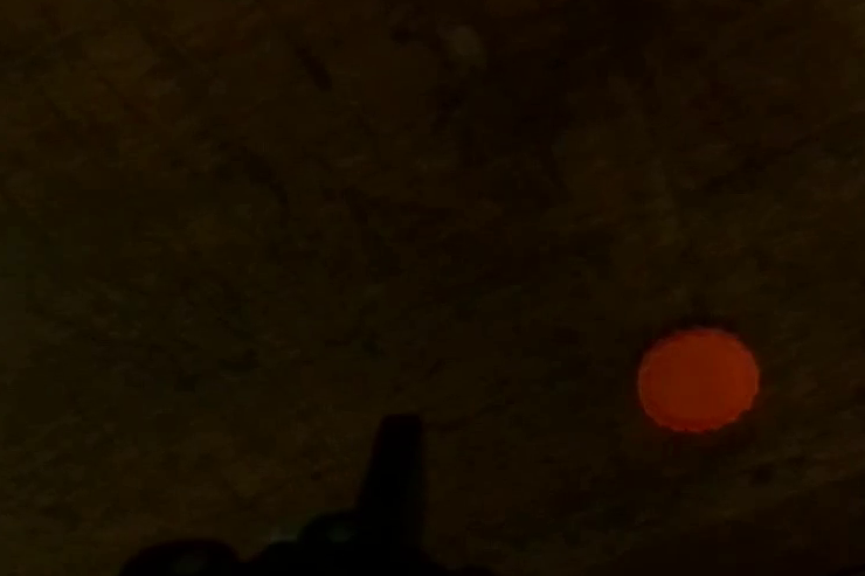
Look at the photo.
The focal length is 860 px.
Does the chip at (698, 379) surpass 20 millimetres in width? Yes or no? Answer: yes
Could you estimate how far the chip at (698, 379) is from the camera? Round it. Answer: 22 centimetres
